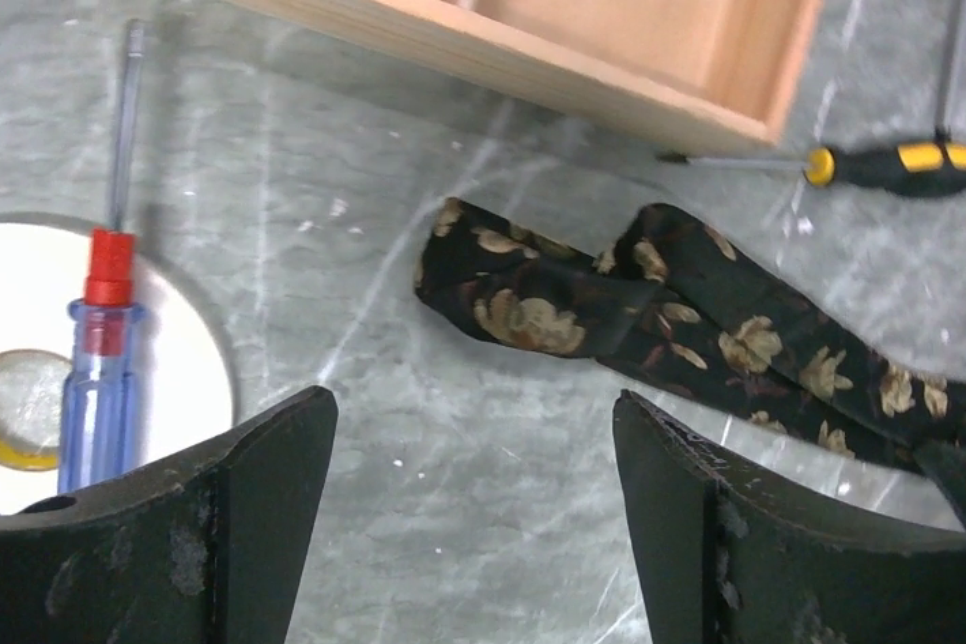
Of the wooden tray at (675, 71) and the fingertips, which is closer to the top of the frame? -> the wooden tray at (675, 71)
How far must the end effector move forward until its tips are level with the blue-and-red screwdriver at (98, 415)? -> 0.4 inches
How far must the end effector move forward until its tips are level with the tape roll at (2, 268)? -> 1.8 inches
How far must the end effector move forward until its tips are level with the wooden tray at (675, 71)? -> 5.7 inches
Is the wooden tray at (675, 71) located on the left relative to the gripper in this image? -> no
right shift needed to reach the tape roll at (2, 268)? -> no
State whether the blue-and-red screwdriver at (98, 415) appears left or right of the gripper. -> left
